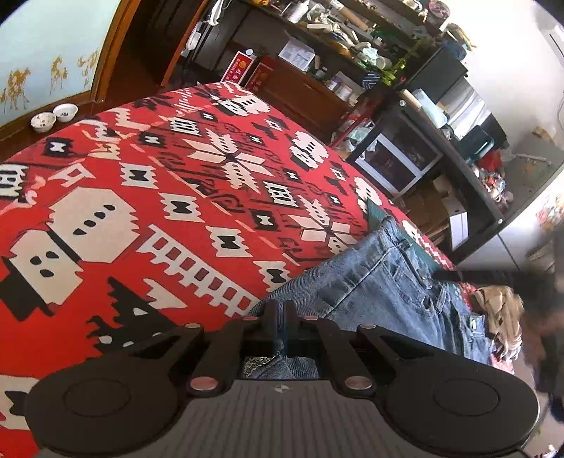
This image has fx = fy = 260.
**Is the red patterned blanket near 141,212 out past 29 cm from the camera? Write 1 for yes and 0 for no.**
0

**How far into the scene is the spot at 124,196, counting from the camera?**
About 15.6 cm

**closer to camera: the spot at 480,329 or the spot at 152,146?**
The spot at 152,146

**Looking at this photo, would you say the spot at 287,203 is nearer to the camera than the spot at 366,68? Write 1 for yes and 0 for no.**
1

